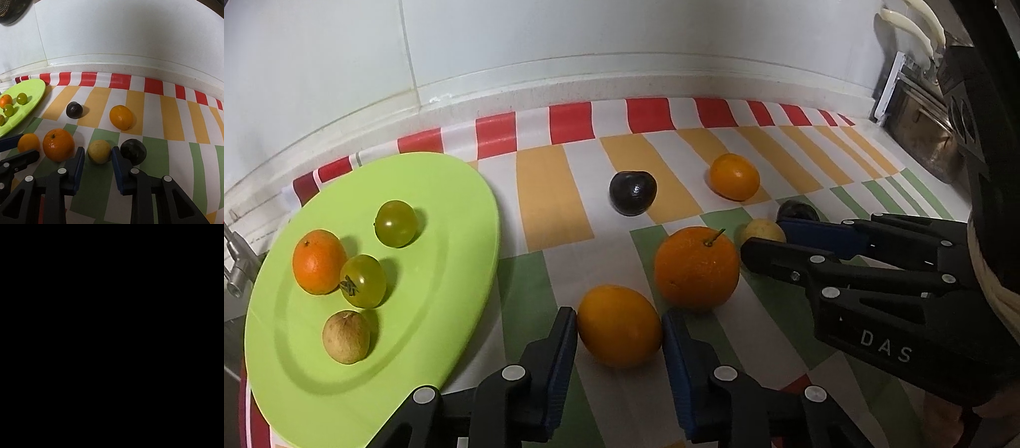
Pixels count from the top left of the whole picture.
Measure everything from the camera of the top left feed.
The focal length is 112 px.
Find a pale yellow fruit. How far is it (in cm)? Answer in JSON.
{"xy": [100, 151], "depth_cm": 11.1}
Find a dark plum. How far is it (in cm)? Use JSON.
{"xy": [133, 151], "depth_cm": 10.8}
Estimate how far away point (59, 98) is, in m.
0.221
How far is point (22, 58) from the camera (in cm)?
26.3
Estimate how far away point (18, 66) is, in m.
0.290
